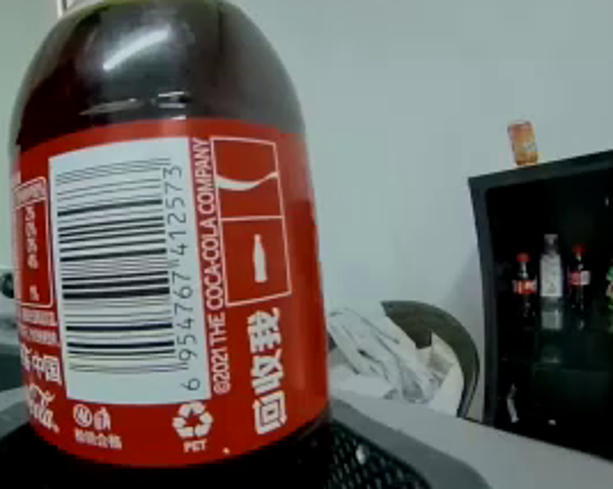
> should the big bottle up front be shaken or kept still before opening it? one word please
still
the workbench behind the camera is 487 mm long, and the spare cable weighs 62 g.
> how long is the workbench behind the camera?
487 mm
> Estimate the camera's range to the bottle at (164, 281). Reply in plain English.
I'd estimate 6.4 cm.
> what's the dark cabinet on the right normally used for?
it's normally used for storing or displaying things.
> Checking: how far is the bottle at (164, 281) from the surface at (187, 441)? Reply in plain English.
About 3.5 cm apart.
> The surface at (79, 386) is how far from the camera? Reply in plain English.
The surface at (79, 386) sits about 6.0 cm away.
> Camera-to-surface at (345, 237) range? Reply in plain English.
Roughly 147.6 cm.
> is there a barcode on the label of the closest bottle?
yes, there's a barcode on its label.
